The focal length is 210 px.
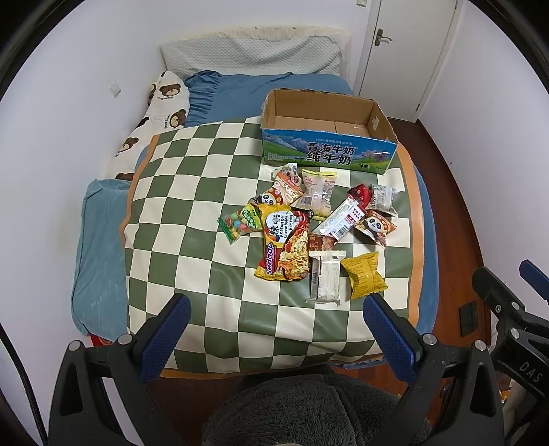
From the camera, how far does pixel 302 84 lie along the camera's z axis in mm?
1266

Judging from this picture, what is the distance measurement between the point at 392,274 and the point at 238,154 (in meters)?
0.497

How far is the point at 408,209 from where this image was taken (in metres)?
0.459

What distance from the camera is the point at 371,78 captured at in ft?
4.623

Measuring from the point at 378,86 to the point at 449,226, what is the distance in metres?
1.415

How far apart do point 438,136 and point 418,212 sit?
6.364 ft

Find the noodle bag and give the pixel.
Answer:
(284,249)

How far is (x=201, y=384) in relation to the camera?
0.941 meters

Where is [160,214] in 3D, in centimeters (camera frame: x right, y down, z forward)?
(-29.8, -4.3, 49.4)

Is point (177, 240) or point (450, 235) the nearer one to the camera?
point (177, 240)

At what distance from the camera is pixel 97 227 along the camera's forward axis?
0.680 m

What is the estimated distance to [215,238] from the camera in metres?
0.471

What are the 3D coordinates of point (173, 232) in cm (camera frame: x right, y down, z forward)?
(-24.8, 0.2, 47.6)

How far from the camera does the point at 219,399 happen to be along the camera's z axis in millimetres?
907

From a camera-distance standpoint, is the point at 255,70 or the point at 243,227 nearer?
the point at 243,227

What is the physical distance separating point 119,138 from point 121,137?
0.019 metres

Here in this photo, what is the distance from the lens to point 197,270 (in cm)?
44.4

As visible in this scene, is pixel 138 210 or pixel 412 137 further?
pixel 412 137
